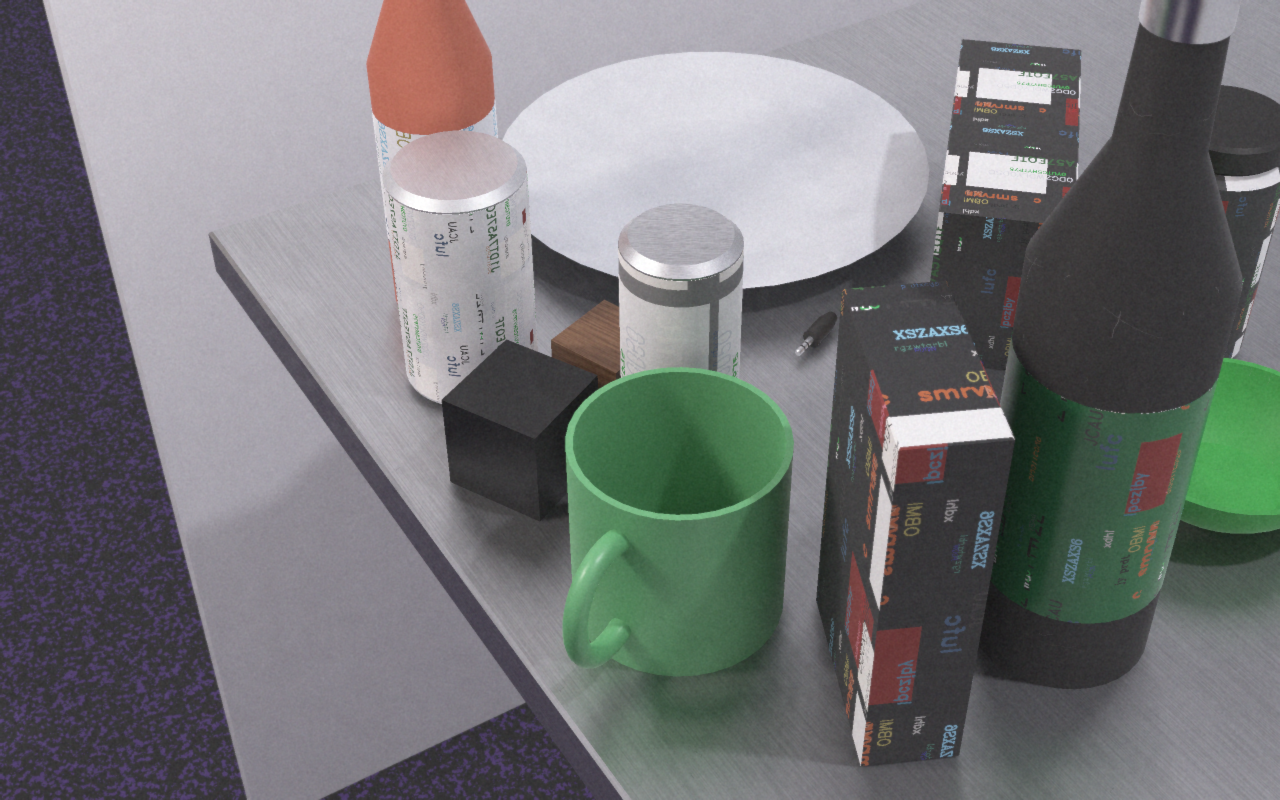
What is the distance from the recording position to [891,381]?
60.1 centimetres

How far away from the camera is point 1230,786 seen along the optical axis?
0.677 meters

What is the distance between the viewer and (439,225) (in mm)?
776

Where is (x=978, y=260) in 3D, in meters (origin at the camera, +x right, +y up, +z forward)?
(0.161, 0.067, 0.830)

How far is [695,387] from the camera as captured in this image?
2.407 ft

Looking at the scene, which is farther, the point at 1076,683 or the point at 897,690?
the point at 1076,683

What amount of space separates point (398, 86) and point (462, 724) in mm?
1025

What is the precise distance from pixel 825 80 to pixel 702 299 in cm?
37.0

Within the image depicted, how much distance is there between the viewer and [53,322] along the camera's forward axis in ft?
7.342

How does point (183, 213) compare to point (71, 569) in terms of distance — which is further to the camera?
point (71, 569)

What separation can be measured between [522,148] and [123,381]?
1290 millimetres

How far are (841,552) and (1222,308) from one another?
17.5 centimetres

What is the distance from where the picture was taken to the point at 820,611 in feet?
2.439

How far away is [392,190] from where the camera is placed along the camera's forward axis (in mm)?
782

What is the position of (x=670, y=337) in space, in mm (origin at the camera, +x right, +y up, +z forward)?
(13, 26, 733)

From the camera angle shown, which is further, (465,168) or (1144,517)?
(465,168)

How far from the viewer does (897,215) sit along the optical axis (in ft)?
3.084
